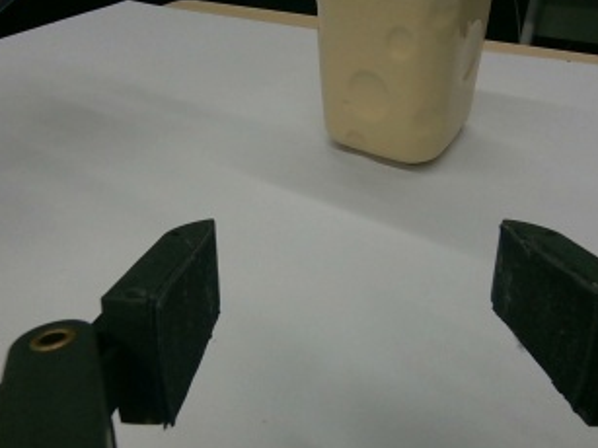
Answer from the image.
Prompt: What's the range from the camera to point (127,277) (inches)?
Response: 2.9

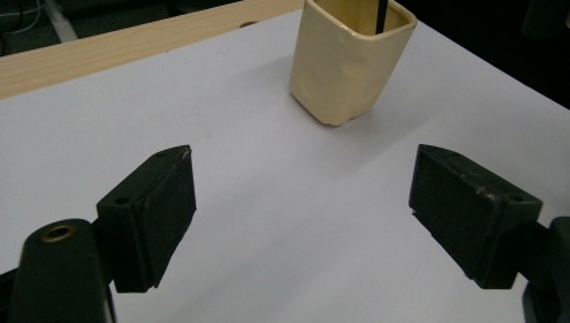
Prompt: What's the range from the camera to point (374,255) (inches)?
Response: 9.5

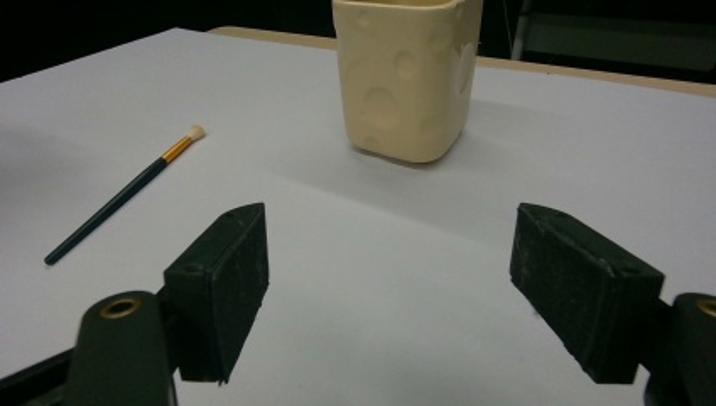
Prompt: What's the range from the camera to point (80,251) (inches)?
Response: 9.0

